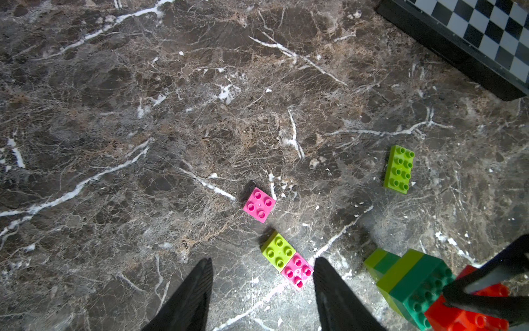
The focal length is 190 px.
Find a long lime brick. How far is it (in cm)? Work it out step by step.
Pixel: (398, 168)
Edges: (395, 190), (403, 147)
Size in pixels = sqrt((403 - 395)**2 + (190 - 147)**2) = 44 px
True size ~ 6.3 cm
Distance from the camera = focal length * true size / size in pixels = 190 * 6.3 / 44 = 27.2 cm
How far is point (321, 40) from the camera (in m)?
0.303
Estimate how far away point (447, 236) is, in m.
0.284
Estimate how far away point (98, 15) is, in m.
0.262
